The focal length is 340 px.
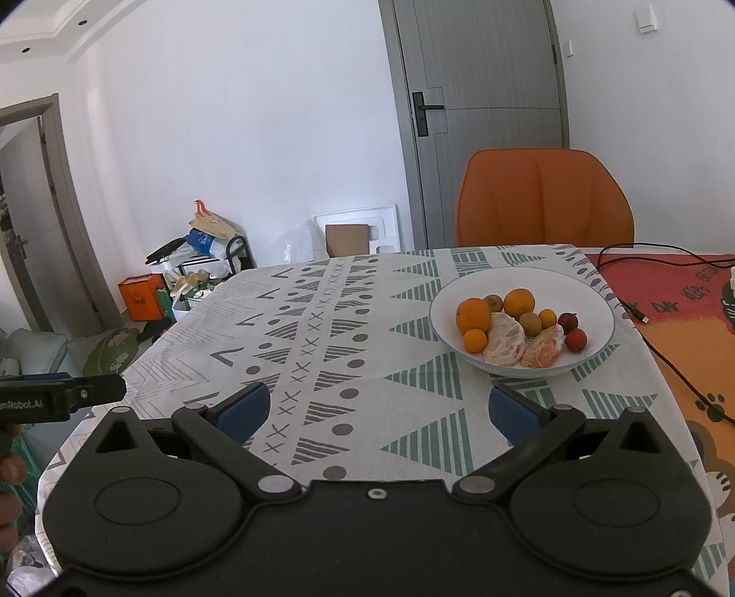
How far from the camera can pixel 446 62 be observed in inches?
53.56

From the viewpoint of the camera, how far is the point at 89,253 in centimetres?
195.6

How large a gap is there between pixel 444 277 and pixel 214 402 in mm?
362

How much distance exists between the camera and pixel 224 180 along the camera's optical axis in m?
1.821

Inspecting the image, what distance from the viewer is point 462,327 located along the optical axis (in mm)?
361

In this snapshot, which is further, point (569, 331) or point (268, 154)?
point (268, 154)

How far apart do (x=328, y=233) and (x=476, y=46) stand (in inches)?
50.97

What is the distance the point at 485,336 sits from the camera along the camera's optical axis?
340 mm

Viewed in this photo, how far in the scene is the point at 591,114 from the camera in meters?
1.126

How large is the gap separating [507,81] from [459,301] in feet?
5.113

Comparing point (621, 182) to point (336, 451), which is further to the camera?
point (621, 182)

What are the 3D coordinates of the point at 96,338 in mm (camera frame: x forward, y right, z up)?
(2155, -2364, -289)

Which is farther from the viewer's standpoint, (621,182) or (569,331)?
(621,182)

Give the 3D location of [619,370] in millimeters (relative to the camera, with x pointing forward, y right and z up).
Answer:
(282, 247, -67)

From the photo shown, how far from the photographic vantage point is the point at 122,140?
1729 mm

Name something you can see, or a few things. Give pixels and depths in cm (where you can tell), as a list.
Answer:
- black cable [666, 363]
- red-orange mat [689, 317]
- orange chair [544, 197]: 77.8 cm

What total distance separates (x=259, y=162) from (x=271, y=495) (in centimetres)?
200.3

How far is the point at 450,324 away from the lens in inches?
14.40
